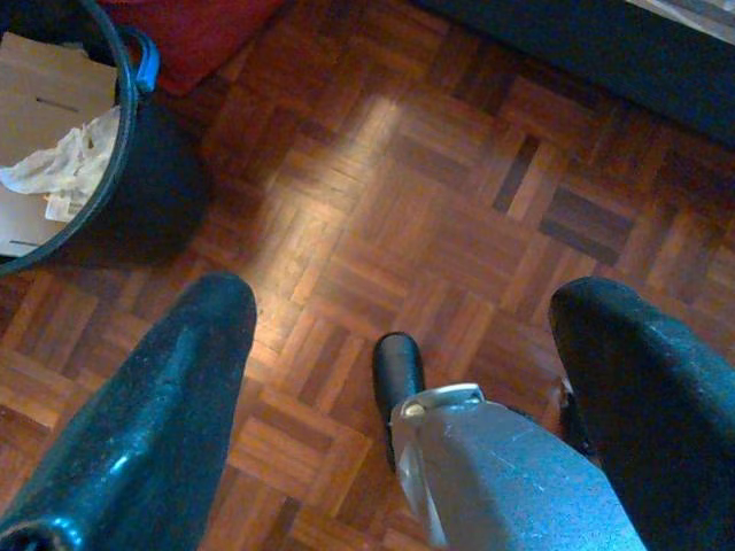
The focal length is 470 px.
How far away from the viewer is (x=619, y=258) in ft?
2.195

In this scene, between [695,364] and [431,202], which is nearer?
[695,364]

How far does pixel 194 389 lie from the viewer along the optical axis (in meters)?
0.066

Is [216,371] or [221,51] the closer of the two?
[216,371]

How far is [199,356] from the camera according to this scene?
69 millimetres

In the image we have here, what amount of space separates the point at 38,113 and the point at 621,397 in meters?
0.677

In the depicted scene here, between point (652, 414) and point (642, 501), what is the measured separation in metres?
0.015

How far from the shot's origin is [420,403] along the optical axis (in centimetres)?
40.8

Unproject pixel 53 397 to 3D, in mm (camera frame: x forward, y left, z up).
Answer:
(699, 480, -188)

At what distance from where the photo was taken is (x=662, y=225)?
67.3 centimetres

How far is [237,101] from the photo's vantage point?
69.5 centimetres

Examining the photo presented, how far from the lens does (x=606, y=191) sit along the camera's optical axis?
0.677m

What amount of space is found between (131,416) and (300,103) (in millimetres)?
695

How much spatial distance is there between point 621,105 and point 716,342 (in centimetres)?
36.8

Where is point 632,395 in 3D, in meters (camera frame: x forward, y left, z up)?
(0.073, -0.042, -0.019)

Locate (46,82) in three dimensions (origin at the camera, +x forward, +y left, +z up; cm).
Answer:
(53.9, 37.8, 22.4)

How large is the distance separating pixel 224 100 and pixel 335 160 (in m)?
0.192

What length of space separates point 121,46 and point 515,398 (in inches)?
24.65

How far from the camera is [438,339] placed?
66.9cm

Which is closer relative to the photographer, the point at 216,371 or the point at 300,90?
the point at 216,371

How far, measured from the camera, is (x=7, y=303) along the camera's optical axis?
2.312 ft
